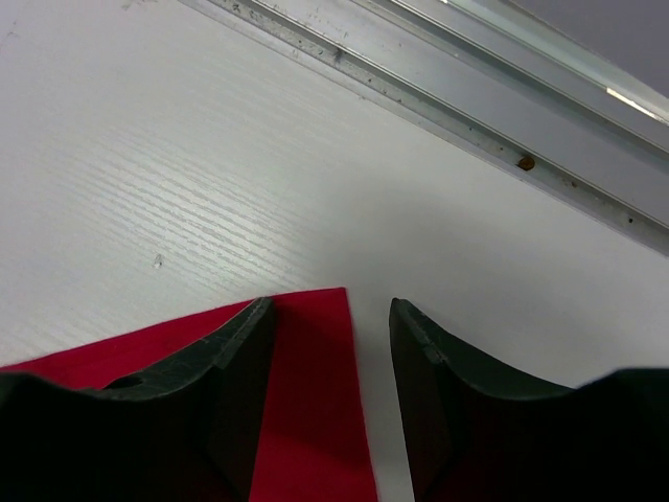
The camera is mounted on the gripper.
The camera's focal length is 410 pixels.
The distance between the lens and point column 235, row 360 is 3.7 inches.
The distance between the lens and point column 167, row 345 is 5.9 inches.
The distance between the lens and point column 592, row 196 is 6.6 inches.
